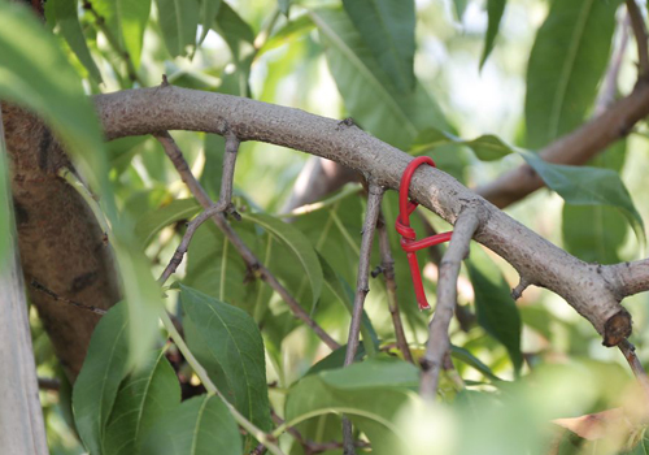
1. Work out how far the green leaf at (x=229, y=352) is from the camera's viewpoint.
47.3 cm
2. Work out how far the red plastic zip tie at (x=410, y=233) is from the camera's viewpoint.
47.1 cm
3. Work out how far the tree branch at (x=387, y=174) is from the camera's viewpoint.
46.5 cm
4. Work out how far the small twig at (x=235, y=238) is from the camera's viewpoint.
57.8 cm
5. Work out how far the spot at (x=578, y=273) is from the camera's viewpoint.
42.3 cm
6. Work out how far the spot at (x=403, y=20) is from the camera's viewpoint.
61.4 cm
